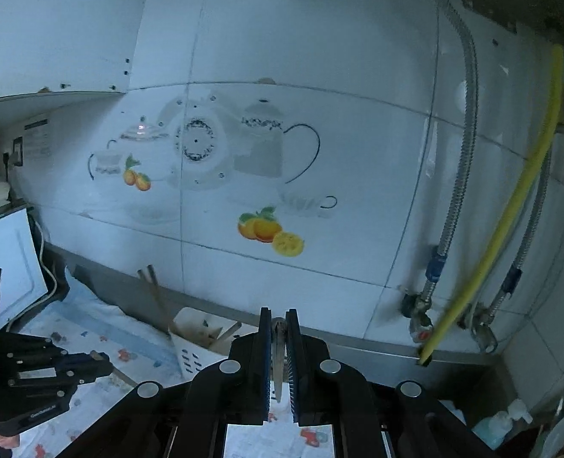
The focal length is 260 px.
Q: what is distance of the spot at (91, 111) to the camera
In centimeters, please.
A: 36.2 centimeters
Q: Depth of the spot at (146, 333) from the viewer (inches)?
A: 17.4 inches
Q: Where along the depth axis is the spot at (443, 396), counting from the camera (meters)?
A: 0.380 meters
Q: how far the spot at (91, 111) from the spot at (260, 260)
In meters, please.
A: 0.426 meters
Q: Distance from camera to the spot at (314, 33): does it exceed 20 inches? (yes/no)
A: No
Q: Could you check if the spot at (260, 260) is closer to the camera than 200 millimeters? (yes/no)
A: No
